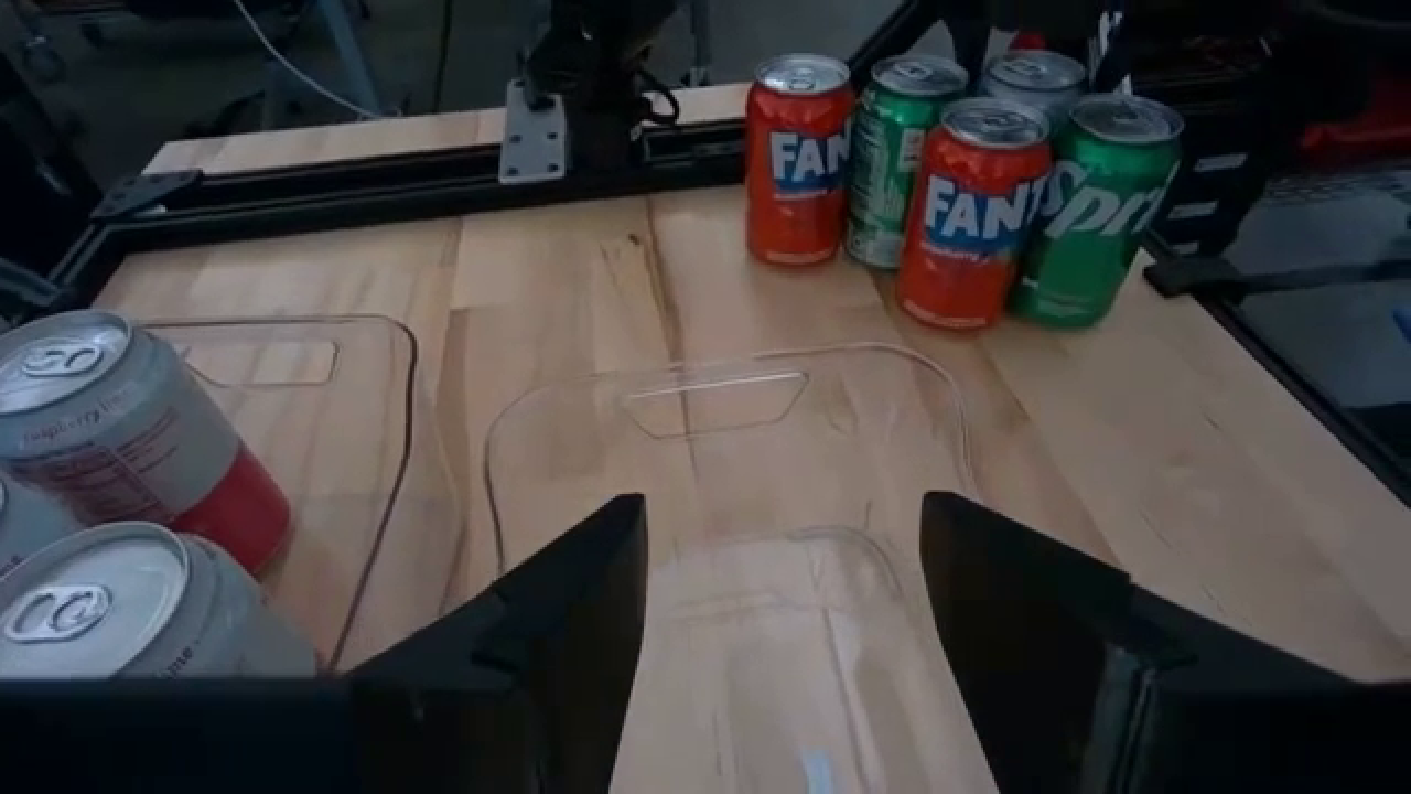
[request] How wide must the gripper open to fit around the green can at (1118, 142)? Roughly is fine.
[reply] 6 centimetres
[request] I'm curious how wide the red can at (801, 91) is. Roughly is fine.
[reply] 6 centimetres
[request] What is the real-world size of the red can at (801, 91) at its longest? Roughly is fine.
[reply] 12 centimetres
